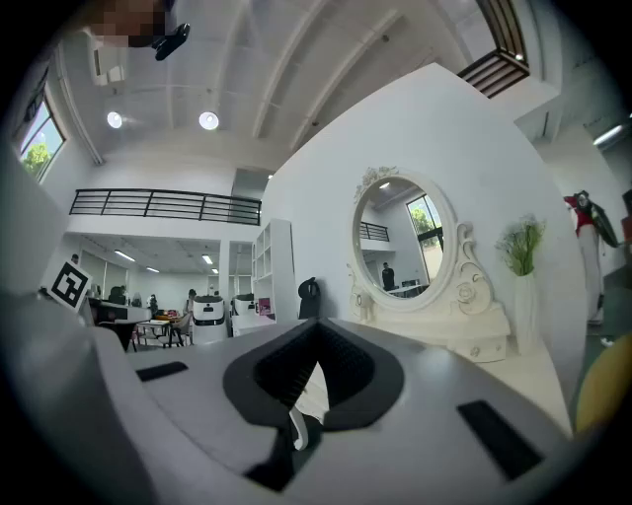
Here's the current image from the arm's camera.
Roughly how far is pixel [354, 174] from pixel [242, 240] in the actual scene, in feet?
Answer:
11.2ft
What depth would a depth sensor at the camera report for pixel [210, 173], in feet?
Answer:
12.9ft
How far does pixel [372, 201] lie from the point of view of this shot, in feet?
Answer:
2.5ft
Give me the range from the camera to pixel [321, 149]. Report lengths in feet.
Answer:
4.2ft
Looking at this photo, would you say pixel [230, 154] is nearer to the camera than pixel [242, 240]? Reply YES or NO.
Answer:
NO
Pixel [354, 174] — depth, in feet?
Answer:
2.9ft
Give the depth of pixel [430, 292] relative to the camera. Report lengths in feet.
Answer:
1.5ft
